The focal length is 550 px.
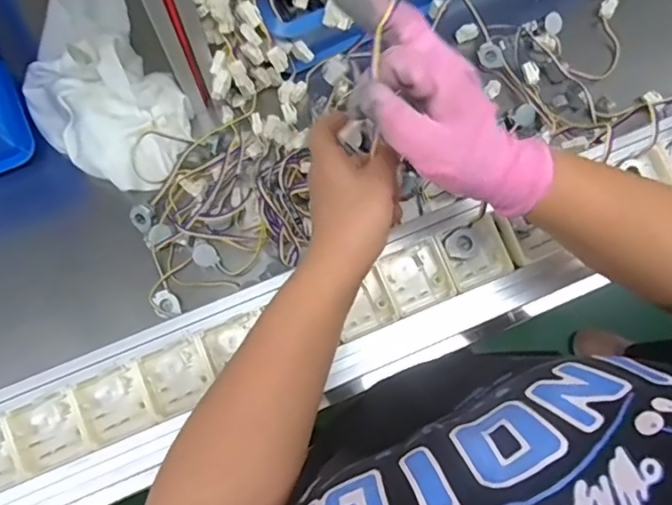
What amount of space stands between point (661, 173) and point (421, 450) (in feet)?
1.140

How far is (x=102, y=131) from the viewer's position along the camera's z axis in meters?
0.569

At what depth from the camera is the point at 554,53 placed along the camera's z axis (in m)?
0.639

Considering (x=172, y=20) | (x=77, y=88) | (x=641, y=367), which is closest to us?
(x=641, y=367)

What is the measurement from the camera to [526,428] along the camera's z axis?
10.91 inches

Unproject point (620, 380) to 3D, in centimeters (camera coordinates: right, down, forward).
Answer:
(14.6, 6.6, 28.1)

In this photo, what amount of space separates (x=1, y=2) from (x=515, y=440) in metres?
0.798

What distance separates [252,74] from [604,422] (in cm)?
48.4

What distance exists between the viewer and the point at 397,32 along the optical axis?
0.332m

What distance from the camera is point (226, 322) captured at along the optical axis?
0.426 m

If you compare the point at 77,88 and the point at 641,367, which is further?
the point at 77,88

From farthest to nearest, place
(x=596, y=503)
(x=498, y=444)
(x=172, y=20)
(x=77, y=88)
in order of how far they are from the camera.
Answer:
(x=77, y=88) > (x=172, y=20) > (x=498, y=444) > (x=596, y=503)

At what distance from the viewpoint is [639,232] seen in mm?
346

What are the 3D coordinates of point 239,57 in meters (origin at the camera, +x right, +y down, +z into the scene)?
(-0.100, -0.202, 0.568)

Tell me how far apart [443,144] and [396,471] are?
183 mm

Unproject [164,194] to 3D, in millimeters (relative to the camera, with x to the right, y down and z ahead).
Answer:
(-184, -62, 588)

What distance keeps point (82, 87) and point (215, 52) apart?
0.161 m

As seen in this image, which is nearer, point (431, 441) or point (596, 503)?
point (596, 503)

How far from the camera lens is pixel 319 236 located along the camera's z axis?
0.351 m

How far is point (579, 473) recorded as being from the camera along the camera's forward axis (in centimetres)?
24.9

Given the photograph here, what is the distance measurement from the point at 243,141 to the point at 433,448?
1.368 feet

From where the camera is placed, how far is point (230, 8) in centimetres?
53.5

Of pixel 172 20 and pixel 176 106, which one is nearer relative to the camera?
pixel 172 20
